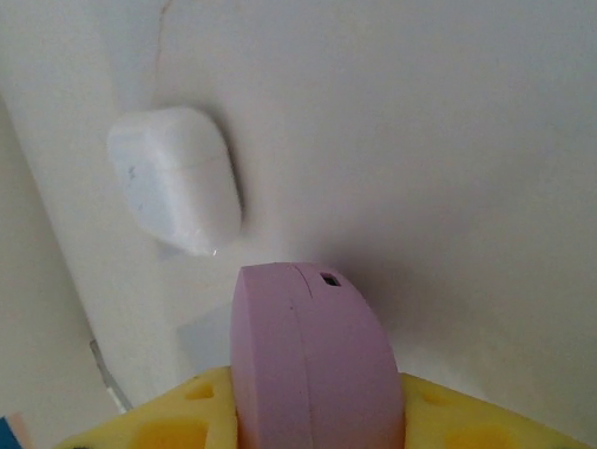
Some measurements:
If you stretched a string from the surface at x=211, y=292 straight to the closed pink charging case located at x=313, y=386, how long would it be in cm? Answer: About 12.3 cm, straight-line.
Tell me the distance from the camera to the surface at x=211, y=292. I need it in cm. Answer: Estimated at 18.8 cm.
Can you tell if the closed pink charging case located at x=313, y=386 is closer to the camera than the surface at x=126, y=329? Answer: yes
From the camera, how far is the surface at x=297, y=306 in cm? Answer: Around 8.1 cm.
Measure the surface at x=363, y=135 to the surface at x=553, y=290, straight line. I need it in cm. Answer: Estimated: 4.3 cm.
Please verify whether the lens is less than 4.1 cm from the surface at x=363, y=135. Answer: no
